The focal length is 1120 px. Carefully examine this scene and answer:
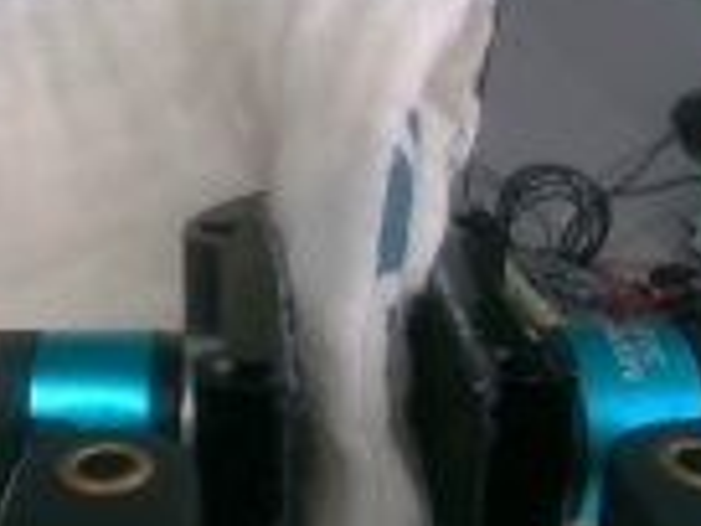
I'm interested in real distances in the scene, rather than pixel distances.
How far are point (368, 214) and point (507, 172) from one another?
1.588m

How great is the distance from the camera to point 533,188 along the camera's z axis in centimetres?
160.5

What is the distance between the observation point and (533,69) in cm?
188.8

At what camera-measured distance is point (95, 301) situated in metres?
0.144

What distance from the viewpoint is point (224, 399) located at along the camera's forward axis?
0.077m

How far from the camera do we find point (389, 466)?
0.283 ft

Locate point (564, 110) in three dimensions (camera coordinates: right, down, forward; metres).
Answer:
(0.332, -0.240, 1.817)

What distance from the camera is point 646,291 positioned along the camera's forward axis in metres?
1.503

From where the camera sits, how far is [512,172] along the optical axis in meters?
1.632

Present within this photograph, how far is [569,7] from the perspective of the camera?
2.067 metres

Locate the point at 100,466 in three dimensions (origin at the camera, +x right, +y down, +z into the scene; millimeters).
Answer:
(-16, 13, 69)

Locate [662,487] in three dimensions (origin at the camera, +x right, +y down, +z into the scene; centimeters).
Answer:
(1.8, 1.3, 6.9)

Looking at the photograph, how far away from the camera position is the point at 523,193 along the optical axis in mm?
1594
